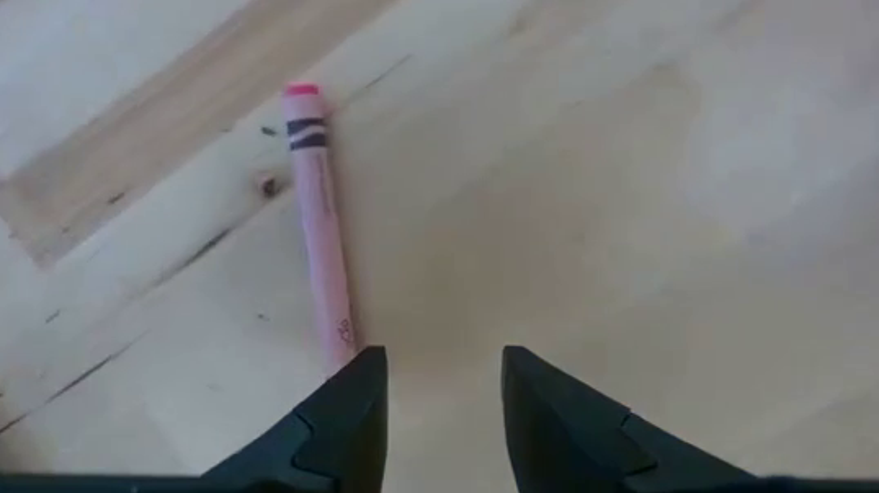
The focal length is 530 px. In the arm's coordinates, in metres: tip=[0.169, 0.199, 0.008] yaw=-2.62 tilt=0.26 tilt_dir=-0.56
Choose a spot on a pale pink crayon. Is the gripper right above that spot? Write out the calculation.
Pale pink crayon: pixel (317, 221)
Going straight down, the gripper lands at: (453, 350)
Offset right in the picture: about -0.031 m
Offset up in the picture: about 0.032 m
Picture right, in the arm's axes = (cos(yaw), sin(yaw)) = (cos(-2.62), sin(-2.62)) = (-0.867, -0.498)
Picture up, in the arm's axes = (-sin(yaw), cos(yaw)) = (0.498, -0.867)
Move = offset right * picture right + offset up * picture up = -0.031 * (-0.867, -0.498) + 0.032 * (0.498, -0.867) = (0.043, -0.012) m
Goal = tip + move = (0.169, 0.199) + (0.043, -0.012) = (0.212, 0.187) m
Length of the move = sqrt(0.043^2 + (-0.012)^2) = 0.045 m
Lined up (within 0.02 m)? 0.045 >= 0.02, so no
